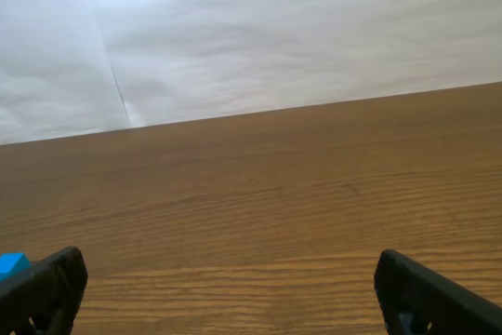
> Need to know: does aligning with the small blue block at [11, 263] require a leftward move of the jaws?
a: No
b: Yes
b
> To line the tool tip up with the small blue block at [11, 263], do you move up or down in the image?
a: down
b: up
a
